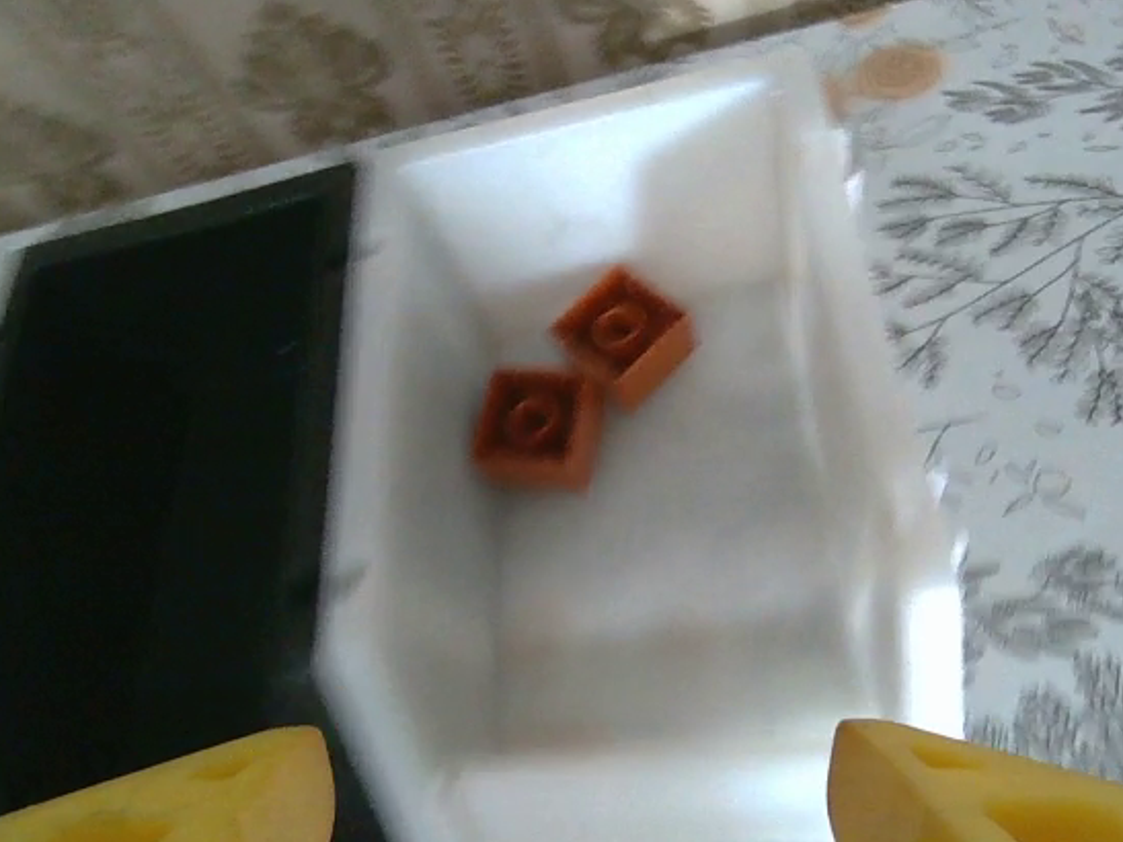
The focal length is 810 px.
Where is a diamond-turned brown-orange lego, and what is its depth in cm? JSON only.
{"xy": [621, 335], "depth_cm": 24.6}
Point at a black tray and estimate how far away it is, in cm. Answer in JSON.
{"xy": [115, 604], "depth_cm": 25.1}
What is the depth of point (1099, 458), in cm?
21.4
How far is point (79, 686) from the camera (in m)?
0.233
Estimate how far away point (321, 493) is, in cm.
17.9
